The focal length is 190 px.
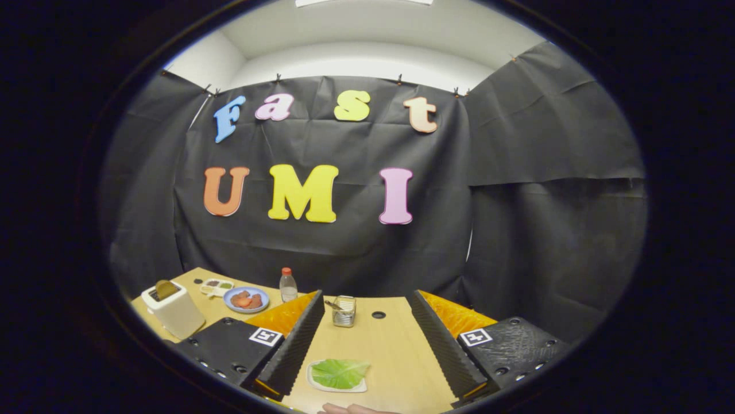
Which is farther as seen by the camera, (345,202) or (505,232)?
(345,202)

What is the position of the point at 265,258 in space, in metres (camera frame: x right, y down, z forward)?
(-0.565, 0.285, 0.823)

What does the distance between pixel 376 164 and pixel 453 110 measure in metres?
0.64

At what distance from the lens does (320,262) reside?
86.7 centimetres

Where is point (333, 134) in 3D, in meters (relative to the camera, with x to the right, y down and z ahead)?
(-0.200, -0.449, 0.854)

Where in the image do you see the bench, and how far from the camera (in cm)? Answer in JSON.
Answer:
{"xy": [385, 344], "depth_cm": 43.0}

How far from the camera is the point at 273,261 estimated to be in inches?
32.70

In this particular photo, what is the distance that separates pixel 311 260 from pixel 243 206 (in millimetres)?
490

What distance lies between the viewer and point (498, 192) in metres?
0.69

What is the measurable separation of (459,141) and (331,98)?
770mm

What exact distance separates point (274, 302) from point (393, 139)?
104.3cm

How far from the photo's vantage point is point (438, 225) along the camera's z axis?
0.90 meters

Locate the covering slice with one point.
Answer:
[166, 289]

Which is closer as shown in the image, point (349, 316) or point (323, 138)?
point (349, 316)

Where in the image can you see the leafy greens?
[340, 373]

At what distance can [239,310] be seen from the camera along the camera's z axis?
0.44m

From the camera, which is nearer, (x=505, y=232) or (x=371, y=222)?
(x=505, y=232)

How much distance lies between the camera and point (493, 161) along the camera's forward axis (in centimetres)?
70.8

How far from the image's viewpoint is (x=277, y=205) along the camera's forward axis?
84.3 centimetres

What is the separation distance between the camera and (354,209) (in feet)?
2.90
